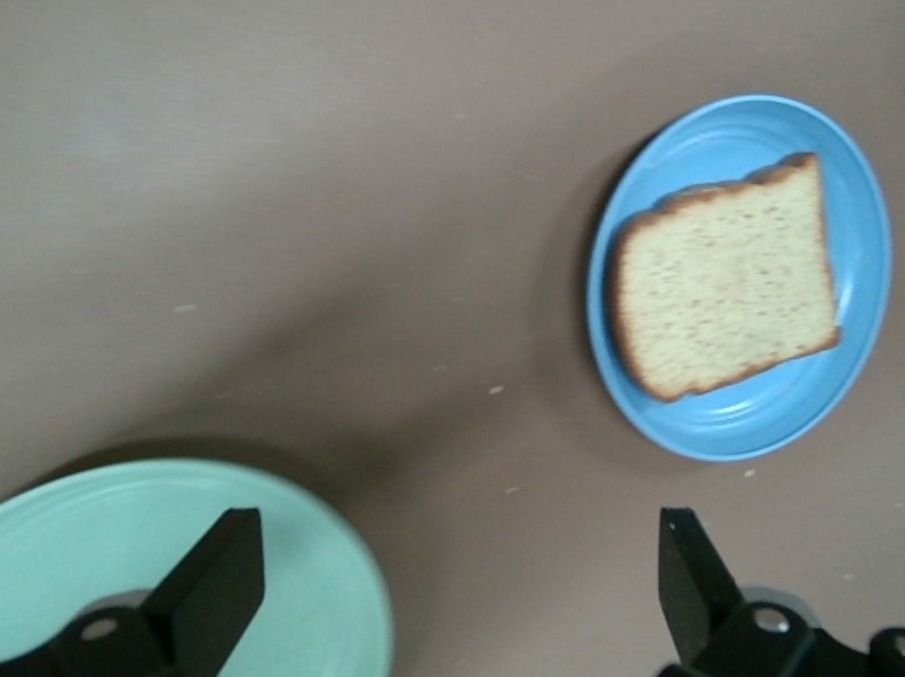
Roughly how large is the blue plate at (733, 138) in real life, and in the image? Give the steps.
Actual span ≈ 20.1 cm
Opposite edges: (739, 98), (739, 459)
Apparent span = 459 - 98 = 361 px
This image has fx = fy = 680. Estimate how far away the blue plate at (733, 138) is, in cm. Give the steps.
Distance from the camera = focal length · actual span / apparent span = 680 · 20.1 / 361 = 37.9 cm
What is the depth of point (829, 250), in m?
0.40
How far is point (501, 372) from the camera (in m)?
0.34
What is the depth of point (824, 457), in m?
0.44
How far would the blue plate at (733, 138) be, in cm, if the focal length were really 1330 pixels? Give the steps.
Distance from the camera = focal length · actual span / apparent span = 1330 · 20.1 / 361 = 74.1 cm
